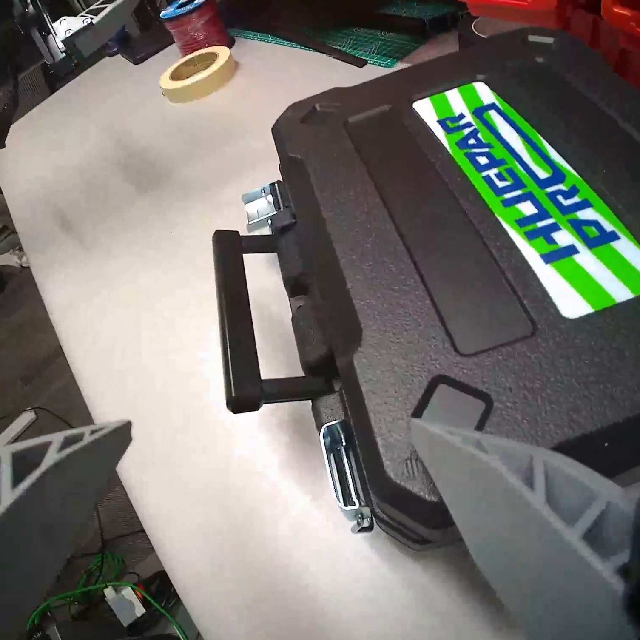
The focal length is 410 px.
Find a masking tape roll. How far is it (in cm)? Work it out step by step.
Position in the image: (196, 85)
Endpoints: (164, 94), (231, 55)
Size in the image = √((231 - 164)² + (94 - 55)²) = 78 px
True size ≈ 11.0 cm
Distance from the camera = focal length × true size / size in the image = 410 × 11.0 / 78 = 57.8 cm
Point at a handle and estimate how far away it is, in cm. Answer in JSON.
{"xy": [246, 389], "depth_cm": 19.0}
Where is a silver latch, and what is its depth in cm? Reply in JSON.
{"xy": [336, 442], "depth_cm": 16.8}
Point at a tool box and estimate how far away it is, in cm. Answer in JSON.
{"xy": [514, 249], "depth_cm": 15.4}
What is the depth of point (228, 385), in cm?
19.3
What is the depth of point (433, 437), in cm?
9.3
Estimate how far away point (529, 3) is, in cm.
26.1
